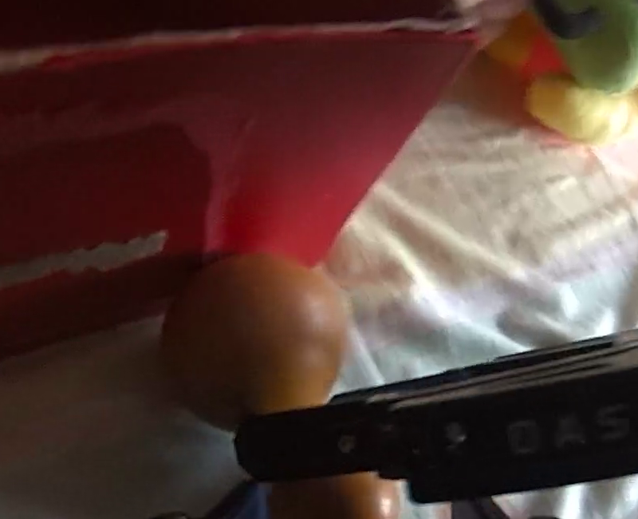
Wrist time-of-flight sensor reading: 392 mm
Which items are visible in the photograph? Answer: A red box-like object, brown rounded objects, a plush toy, a pale cloth and a black gripper
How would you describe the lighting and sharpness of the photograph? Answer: The lighting is dim and uneven, and the image is somewhat blurry.
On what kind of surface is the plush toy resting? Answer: On a pale, wrinkled cloth
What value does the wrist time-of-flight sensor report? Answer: The wrist time-of-flight sensor reports 392 mm.
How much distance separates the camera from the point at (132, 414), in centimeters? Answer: 18.3 centimeters
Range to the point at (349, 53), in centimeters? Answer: 11.7 centimeters
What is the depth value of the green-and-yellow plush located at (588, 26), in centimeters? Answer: 23.5 centimeters
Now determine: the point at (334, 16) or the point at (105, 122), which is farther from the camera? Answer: the point at (334, 16)
